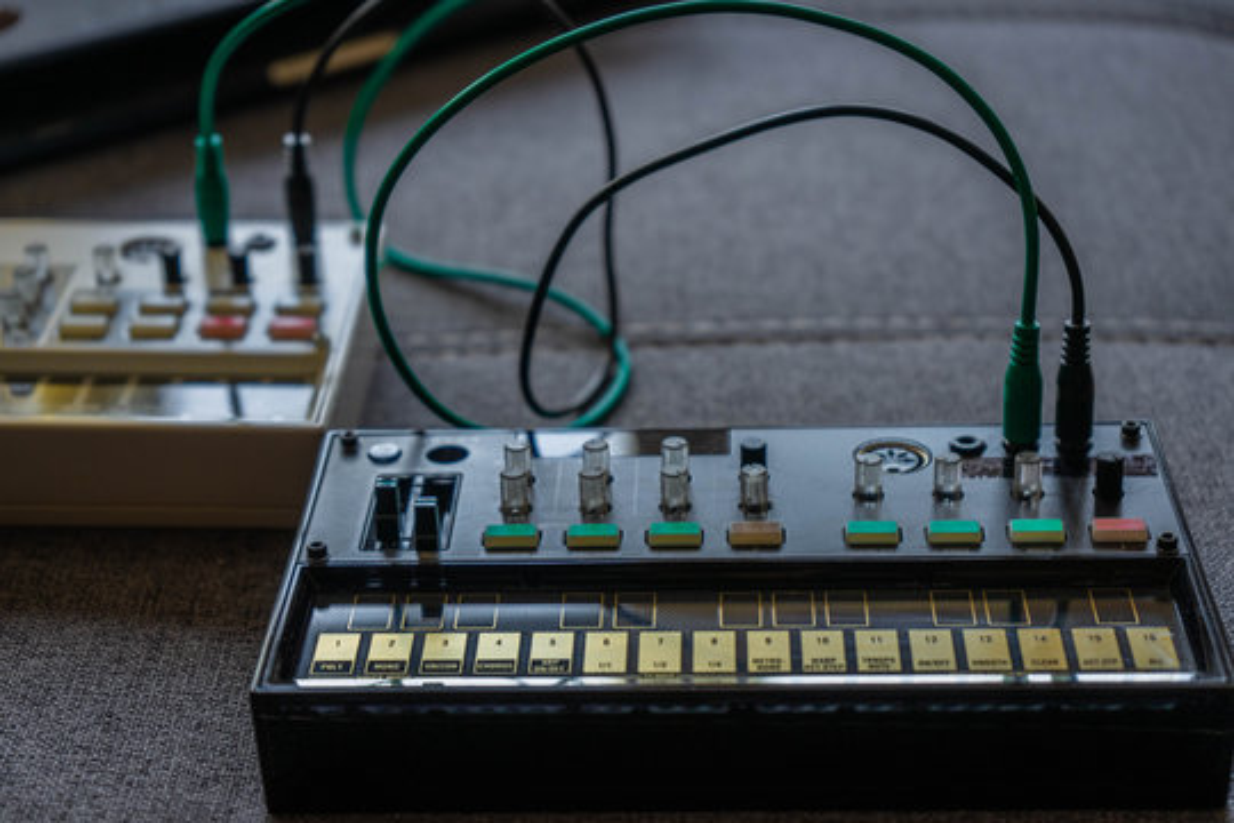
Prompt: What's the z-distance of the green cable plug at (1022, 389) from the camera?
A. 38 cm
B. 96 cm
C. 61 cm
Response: C

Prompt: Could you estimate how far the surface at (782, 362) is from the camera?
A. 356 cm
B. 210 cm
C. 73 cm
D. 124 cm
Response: C

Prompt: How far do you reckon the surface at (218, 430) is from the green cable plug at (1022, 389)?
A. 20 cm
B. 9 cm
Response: A

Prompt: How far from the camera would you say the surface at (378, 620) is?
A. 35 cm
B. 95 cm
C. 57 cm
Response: C

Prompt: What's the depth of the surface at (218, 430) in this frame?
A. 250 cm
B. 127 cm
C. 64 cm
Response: C

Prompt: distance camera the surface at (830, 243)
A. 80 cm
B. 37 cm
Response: A

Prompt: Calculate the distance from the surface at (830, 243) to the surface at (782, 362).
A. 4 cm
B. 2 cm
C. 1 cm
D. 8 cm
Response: D

